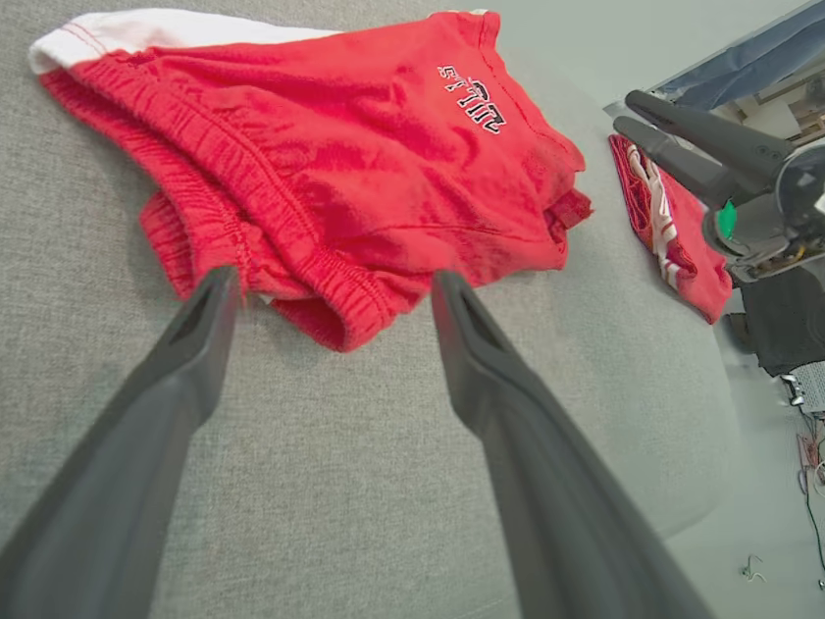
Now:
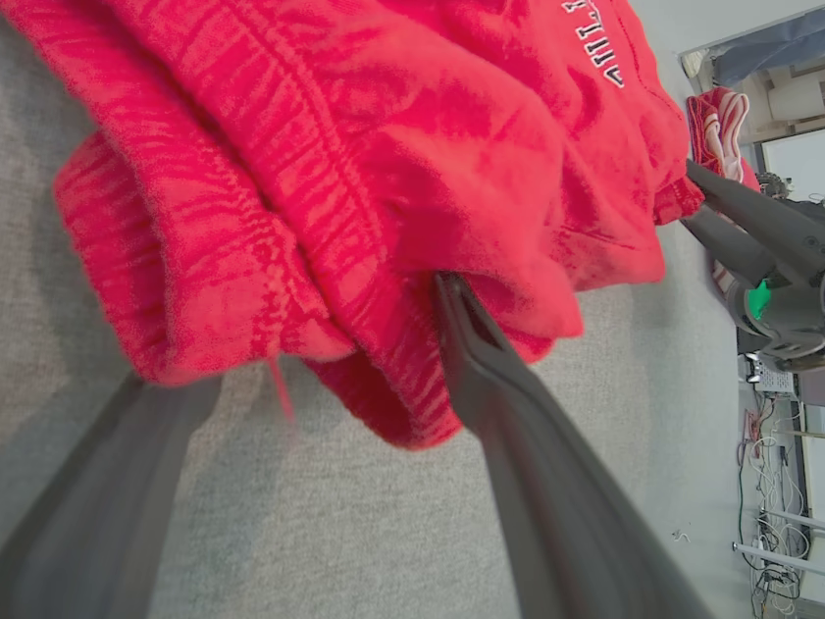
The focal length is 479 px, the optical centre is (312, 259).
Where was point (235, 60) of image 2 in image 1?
[222, 148]
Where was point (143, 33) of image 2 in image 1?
[179, 142]
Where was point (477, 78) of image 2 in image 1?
[356, 139]
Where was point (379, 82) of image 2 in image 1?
[293, 148]
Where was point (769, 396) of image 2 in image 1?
[819, 417]
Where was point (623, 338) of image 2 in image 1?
[562, 324]
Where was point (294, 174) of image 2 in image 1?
[257, 197]
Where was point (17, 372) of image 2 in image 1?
[124, 317]
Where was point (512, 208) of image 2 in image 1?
[385, 203]
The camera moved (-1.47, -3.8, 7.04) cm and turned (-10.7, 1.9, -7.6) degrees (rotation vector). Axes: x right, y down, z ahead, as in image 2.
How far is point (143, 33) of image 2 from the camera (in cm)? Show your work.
Match in image 1: (179, 142)
Lens distortion: small
Corrected for the turn = (179, 142) rotated by (10.7, -1.9, 7.6) degrees = (176, 20)
Parallax in x = 176 − 143 = 33 px
Pixels from centre = 176 − 312 = -136 px
Depth = (focal length × move right − pixels from centre × move ahead) ÷ parallax = (479 × (-1.47) − (-136) × 7.04) ÷ 33 = (-704.13 − (-957.44)) ÷ 33 = 253.31 ÷ 33 = 7.7 cm
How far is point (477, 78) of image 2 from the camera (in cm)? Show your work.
Match in image 1: (356, 139)
Lens distortion: small
Corrected for the turn = (356, 139) rotated by (10.7, -1.9, 7.6) degrees = (365, 45)
Parallax in x = 365 − 477 = -112 px
Pixels from centre = 365 − 312 = 53 px
Depth = (focal length × move right − pixels from centre × move ahead) ÷ parallax = (479 × (-1.47) − 53 × 7.04) ÷ (-112) = (-704.13 − 373.12) ÷ (-112) = -1077.25 ÷ (-112) = 9.6 cm
